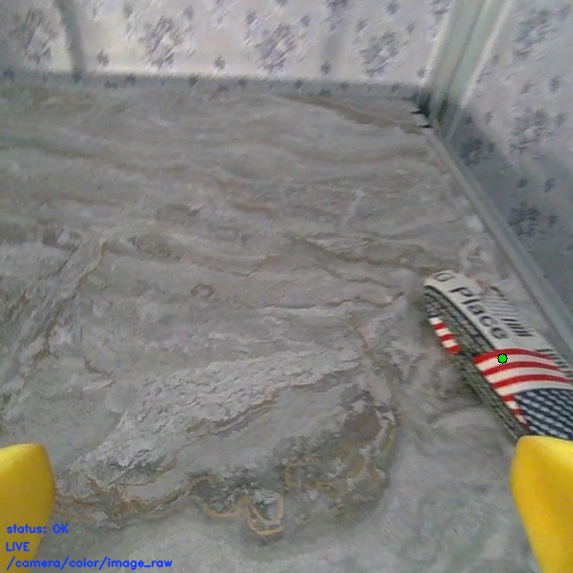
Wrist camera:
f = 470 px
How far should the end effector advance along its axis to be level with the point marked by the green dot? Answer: Approx. 140 millimetres
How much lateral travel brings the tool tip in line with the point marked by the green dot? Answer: Right by 121 millimetres
